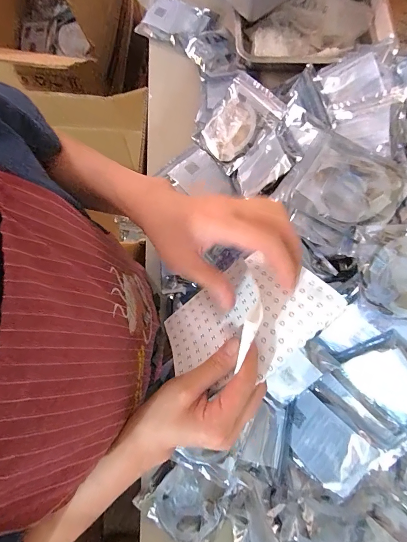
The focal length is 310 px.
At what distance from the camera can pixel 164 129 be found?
0.635 meters

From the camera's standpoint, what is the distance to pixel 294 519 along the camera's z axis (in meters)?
0.439

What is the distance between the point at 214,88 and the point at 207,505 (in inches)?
29.03

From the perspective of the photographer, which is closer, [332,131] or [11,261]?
[11,261]

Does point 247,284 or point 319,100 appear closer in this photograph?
point 247,284

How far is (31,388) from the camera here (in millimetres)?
209

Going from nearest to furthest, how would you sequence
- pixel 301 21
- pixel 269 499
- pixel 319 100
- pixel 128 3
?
pixel 269 499 < pixel 319 100 < pixel 301 21 < pixel 128 3

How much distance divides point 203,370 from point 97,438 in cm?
10.4

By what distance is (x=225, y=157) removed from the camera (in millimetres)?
579

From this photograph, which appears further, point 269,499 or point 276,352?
point 269,499

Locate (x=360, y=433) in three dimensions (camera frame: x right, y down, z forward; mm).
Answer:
(204, 211, 403)

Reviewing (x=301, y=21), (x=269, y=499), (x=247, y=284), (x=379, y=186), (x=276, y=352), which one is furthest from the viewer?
(x=301, y=21)

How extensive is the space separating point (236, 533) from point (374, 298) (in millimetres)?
396

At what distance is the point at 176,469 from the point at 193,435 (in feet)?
0.878

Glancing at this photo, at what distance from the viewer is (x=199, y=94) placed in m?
0.640

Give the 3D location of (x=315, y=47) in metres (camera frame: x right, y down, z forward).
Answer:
(0.231, -0.461, 0.642)

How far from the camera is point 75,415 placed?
0.764ft

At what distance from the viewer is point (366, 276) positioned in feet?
1.283

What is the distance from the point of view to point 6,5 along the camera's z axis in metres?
0.966

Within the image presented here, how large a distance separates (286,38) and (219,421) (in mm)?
745

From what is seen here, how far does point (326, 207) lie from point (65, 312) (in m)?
0.350

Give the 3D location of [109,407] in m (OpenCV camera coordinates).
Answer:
(-0.081, 0.118, 0.268)

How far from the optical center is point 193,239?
269mm
